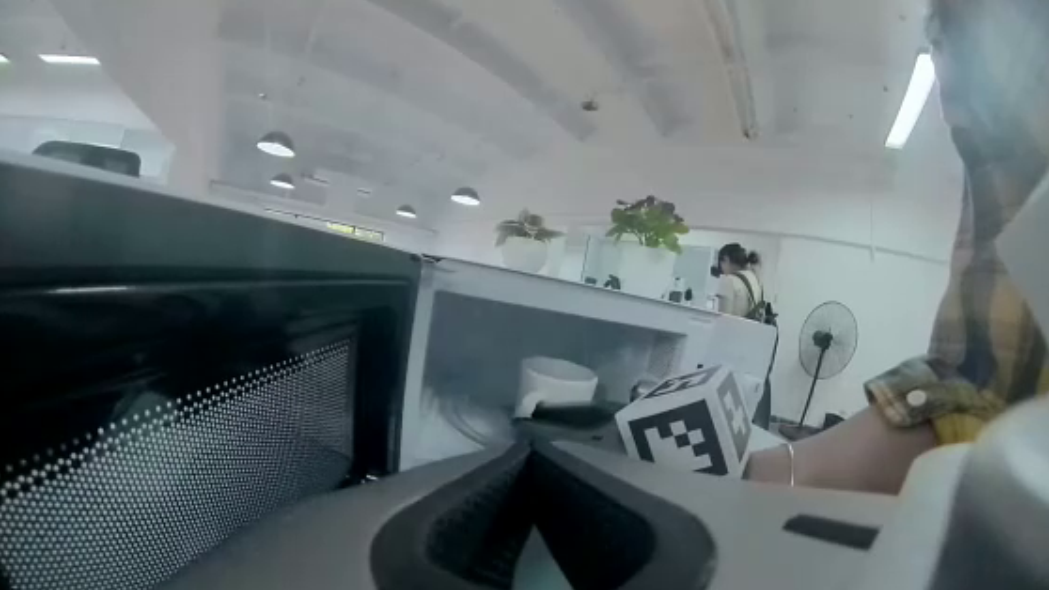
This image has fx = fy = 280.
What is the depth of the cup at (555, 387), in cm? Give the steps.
Real size ≈ 8.9 cm
Edges: (519, 387), (594, 387)
Size in the image = 594 - 519 = 75 px
Depth = focal length × real size / size in the image = 280 × 8.9 / 75 = 33.2 cm
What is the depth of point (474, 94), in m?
3.43
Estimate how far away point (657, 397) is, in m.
0.17
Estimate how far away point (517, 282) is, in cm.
25.7
